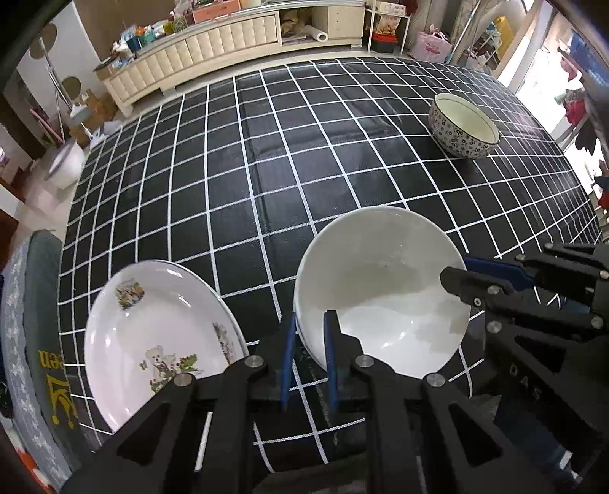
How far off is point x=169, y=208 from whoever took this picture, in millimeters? 233mm
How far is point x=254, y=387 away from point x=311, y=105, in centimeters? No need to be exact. 34cm
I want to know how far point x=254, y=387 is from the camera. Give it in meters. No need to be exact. 0.07m
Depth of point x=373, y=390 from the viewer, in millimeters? 61mm
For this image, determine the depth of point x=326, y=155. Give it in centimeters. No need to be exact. 25cm
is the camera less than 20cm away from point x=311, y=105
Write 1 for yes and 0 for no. 0
